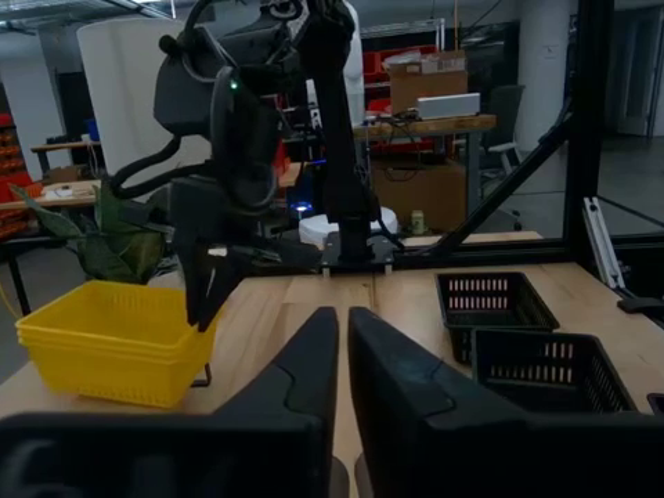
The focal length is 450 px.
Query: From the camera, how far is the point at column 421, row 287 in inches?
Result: Close to 28.8 inches.
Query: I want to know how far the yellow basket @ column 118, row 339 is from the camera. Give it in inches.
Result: Somewhere near 14.5 inches.
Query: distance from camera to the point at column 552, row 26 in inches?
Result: 161.1 inches or so.
